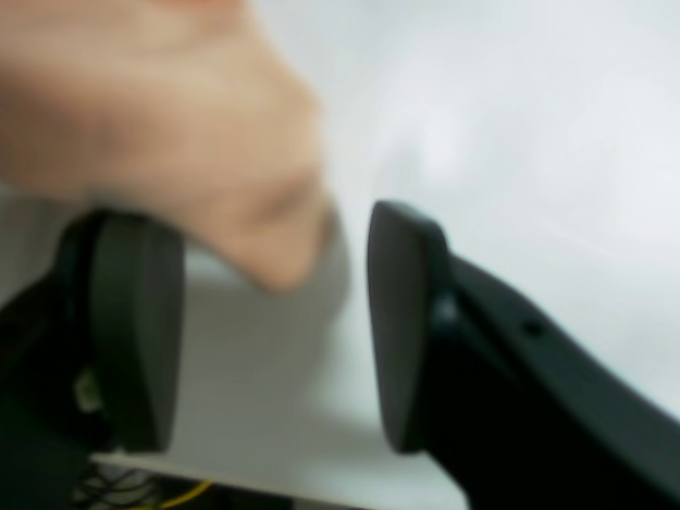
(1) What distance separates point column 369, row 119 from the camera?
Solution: 12.4 centimetres.
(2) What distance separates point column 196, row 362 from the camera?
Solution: 13.1 centimetres.
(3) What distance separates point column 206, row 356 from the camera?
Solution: 13.0 centimetres.
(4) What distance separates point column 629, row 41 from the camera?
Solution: 12.3 centimetres.
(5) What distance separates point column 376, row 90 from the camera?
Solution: 12.3 centimetres.
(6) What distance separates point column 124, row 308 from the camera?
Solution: 8.0 centimetres.
